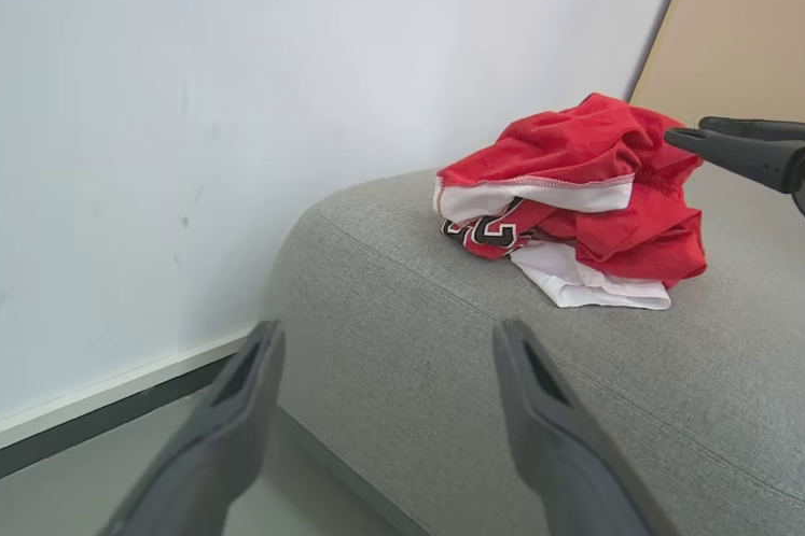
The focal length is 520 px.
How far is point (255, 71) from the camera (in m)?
0.532
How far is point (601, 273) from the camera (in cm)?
43.1
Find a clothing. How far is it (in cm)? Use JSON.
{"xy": [579, 178], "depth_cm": 37.5}
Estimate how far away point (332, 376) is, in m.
0.494
